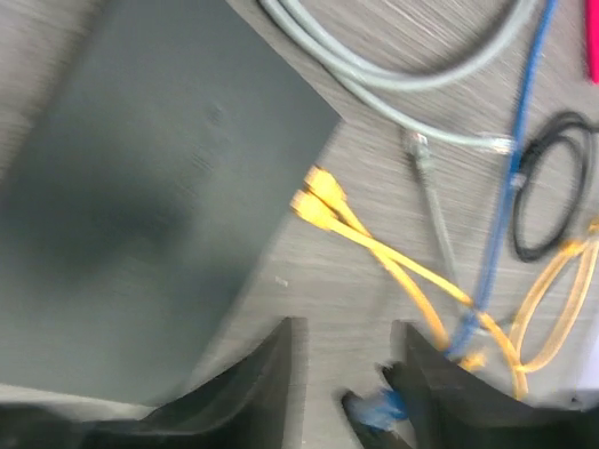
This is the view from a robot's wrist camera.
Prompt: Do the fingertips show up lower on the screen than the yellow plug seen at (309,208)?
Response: yes

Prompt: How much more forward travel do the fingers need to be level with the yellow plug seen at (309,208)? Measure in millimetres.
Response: 91

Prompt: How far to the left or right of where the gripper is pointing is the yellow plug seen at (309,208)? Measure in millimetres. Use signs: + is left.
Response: 20

